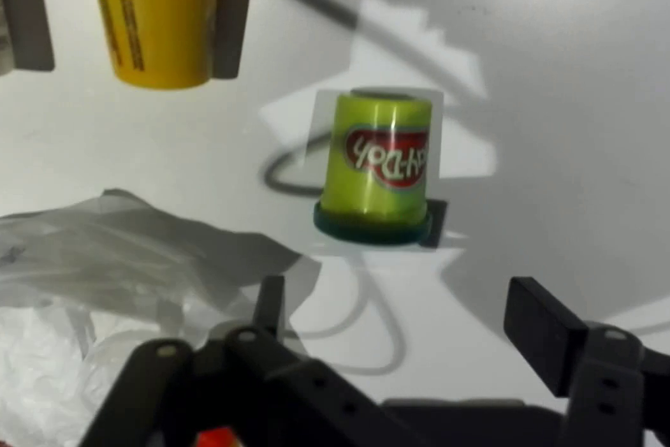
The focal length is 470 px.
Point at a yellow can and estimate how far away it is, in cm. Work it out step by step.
Pixel: (159, 30)
Endpoints: (108, 44), (211, 44)
Apparent span = 211 − 108 = 103 px
Physical span ≈ 3.6 cm
Distance = focal length × physical span ÷ apparent span = 470 × 3.6 ÷ 103 = 16.4 cm
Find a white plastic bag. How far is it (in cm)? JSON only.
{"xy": [41, 292], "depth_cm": 18.2}
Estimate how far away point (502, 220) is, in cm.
22.8
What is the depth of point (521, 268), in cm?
24.0
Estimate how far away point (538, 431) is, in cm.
8.8
